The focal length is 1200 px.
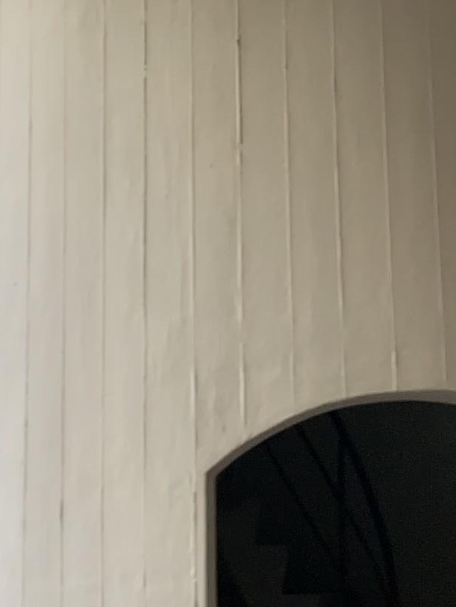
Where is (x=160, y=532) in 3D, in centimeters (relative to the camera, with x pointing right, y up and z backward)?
(-16, -55, -284)

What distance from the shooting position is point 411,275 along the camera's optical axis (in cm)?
295

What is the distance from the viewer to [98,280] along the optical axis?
305 cm

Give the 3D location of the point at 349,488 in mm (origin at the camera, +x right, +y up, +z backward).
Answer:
(465, -705, -4563)

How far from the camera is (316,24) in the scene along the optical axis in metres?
3.09

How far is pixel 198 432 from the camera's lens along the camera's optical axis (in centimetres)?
287

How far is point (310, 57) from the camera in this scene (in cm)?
307

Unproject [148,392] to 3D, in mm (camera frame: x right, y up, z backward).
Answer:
(-196, -220, -2935)

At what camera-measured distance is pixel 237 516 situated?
15.1 feet

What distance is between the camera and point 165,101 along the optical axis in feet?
10.2

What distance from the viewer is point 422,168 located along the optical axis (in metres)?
3.02

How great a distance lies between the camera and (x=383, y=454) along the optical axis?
4.84 meters
